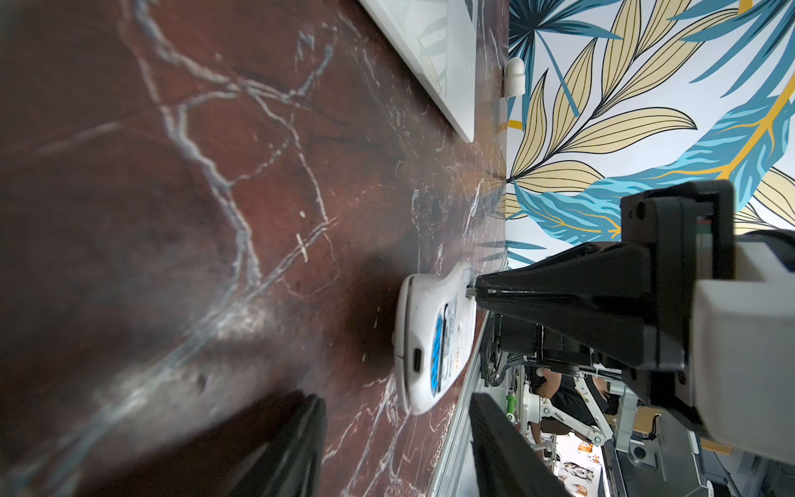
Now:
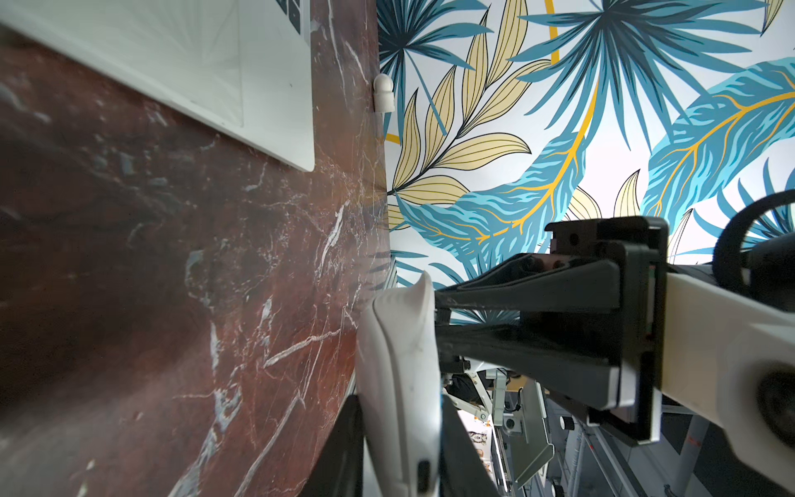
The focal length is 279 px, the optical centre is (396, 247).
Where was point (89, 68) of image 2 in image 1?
[391, 53]
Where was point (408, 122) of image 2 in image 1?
[533, 105]
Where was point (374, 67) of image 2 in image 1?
[505, 52]
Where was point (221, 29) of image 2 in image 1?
[440, 22]
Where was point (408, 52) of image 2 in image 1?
[539, 33]
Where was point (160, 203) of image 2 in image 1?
[406, 149]
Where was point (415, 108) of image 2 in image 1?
[543, 90]
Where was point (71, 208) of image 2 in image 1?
[382, 142]
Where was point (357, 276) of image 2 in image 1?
[484, 253]
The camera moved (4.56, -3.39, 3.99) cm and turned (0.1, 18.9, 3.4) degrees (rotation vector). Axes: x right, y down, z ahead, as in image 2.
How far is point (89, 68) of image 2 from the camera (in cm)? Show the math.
In image 1: (391, 53)
Lens distortion: small, but non-square pixels can throw off triangulation
Depth ≈ 8.8 cm
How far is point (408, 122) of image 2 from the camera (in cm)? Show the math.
In image 1: (533, 105)
Lens distortion: small, but non-square pixels can throw off triangulation
Depth ≈ 66.5 cm
